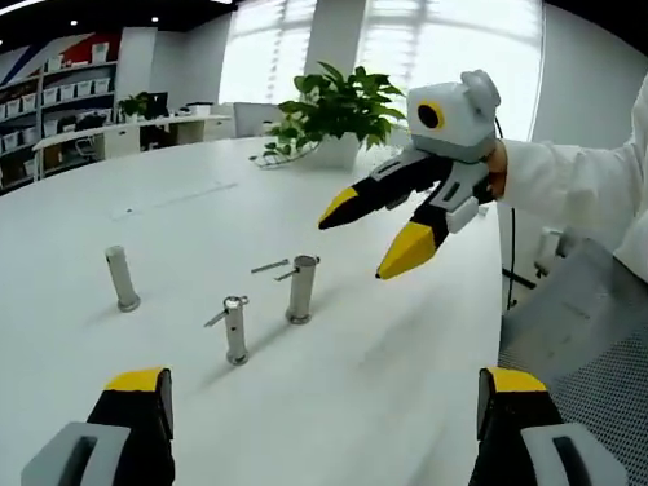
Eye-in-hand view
### Please determine how far apart the potted plant at (335, 107) and the spot at (404, 300) are. (in mm)
Close to 683 mm.

### How far into the scene is the potted plant at (335, 107), counting from the camera? (in mm)
Depth: 784 mm.

### which one is more distant the spot at (375, 54) or the spot at (404, 300)
Looks like the spot at (375, 54).

### Of the spot at (241, 105) and the spot at (140, 321), is the latter farther from the camera? Yes or no?
no

